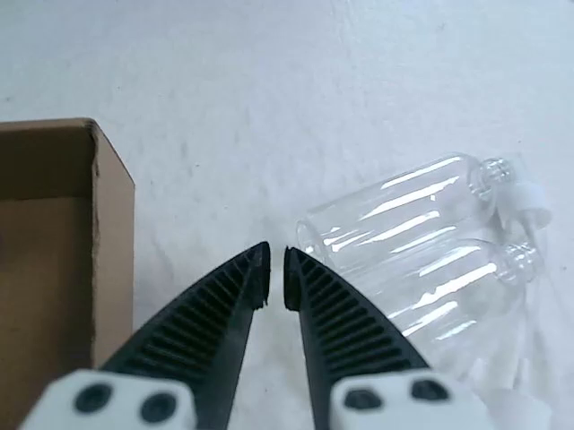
point-to-point distance the box near (62, 179)–pixel (552, 300)	0.249 metres.
nearest pick (pixel (338, 85), the box near (62, 179))	The box near (62, 179).
closer one (pixel (21, 227), pixel (455, 14))	Pixel (21, 227).
